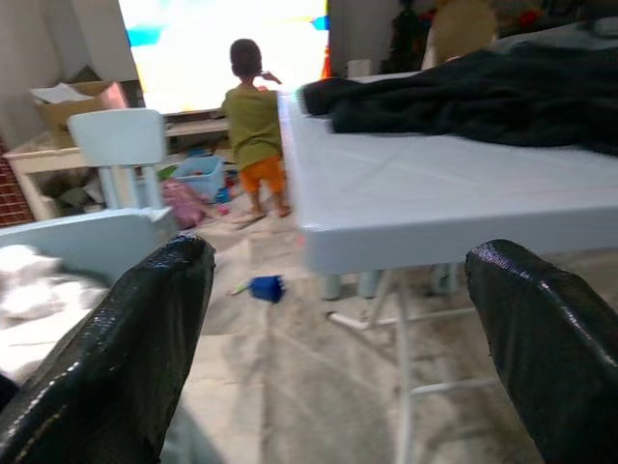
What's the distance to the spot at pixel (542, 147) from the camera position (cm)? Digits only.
38.1
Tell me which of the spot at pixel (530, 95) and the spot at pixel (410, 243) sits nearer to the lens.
spot at pixel (410, 243)
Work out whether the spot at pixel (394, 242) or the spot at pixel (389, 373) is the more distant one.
spot at pixel (389, 373)
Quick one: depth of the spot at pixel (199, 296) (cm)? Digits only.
8.8
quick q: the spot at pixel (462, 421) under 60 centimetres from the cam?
No
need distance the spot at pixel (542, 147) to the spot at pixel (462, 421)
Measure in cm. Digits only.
72.3
